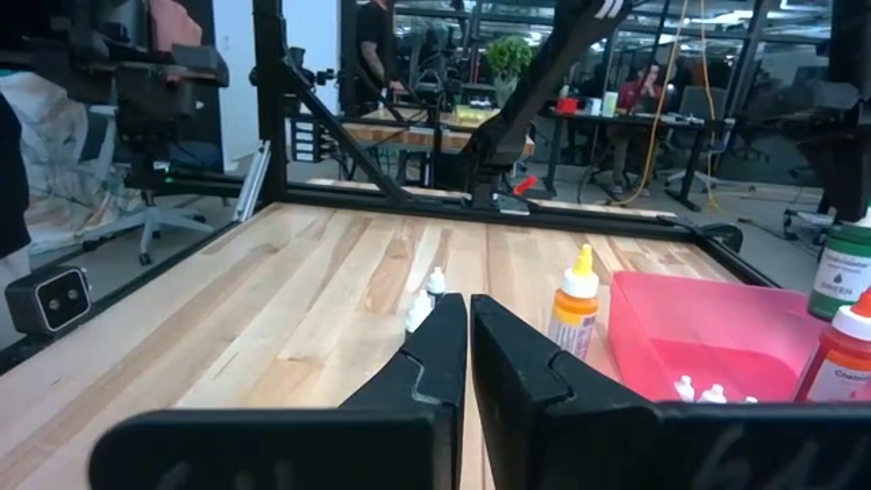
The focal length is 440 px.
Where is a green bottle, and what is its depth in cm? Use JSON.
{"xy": [848, 278], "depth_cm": 34.3}
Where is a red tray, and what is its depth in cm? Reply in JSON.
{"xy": [708, 327], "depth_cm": 44.1}
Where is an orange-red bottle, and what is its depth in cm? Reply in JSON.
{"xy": [848, 357], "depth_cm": 31.4}
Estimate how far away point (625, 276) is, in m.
0.43
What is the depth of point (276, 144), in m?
0.75
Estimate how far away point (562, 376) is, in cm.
6.7
